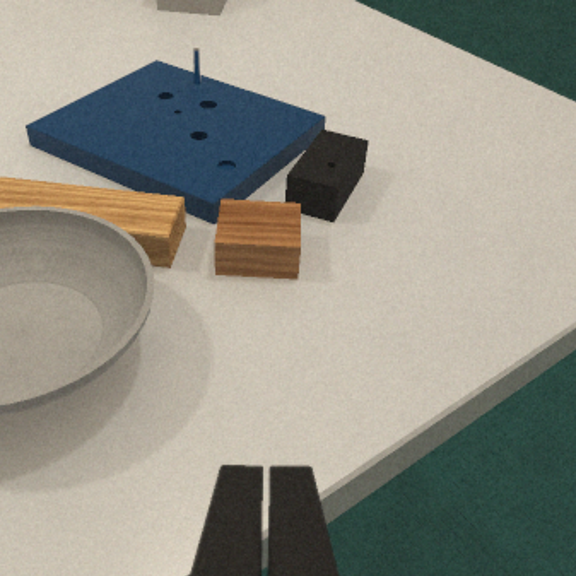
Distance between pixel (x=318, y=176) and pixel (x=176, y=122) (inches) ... 4.7
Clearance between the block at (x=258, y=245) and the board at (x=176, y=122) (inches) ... 0.3
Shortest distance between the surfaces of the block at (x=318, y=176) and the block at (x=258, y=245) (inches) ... 0.8
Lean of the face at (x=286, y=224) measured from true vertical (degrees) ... 90
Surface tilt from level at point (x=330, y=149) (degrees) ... 0
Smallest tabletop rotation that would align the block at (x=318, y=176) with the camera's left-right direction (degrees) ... 68
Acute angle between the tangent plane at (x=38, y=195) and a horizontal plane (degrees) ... 0
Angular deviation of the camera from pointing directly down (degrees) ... 48
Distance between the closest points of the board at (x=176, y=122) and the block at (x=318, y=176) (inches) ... 0.6
